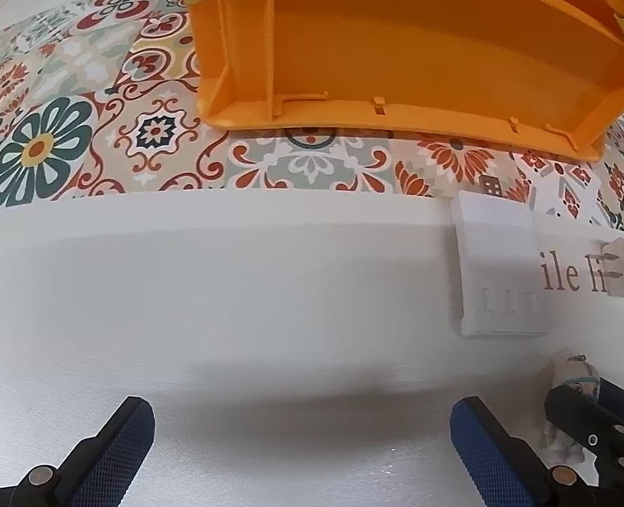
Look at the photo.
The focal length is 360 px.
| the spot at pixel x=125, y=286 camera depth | 0.157 metres |
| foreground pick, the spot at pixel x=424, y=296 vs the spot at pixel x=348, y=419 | The spot at pixel x=348, y=419 |
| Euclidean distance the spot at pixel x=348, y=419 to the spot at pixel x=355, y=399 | 0.009 metres |
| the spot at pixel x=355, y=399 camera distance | 0.148 metres |
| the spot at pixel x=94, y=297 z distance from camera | 0.154 metres |
